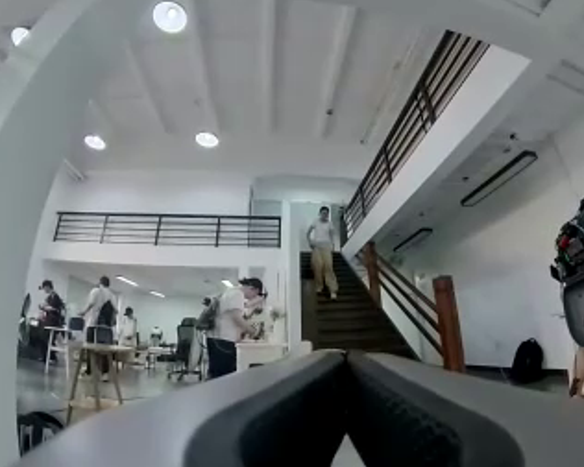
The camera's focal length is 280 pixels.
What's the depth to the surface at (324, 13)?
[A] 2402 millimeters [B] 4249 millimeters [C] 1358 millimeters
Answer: B
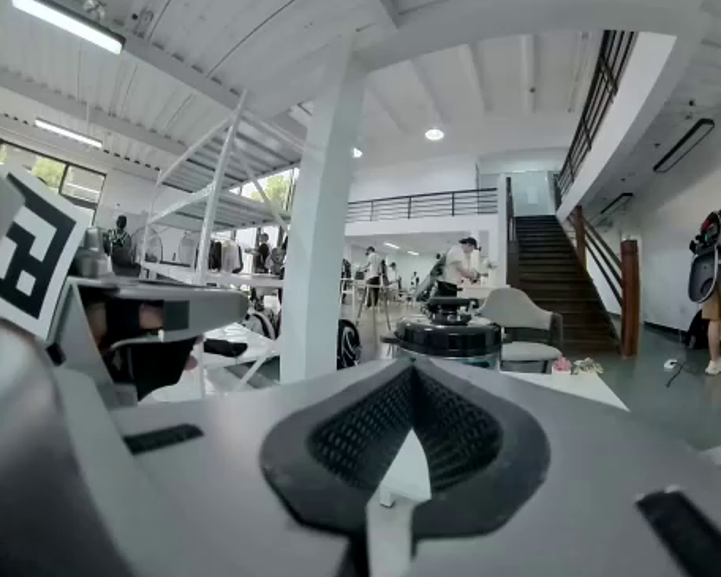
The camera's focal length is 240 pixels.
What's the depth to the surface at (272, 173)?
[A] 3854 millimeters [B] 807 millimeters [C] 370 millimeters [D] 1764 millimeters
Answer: D
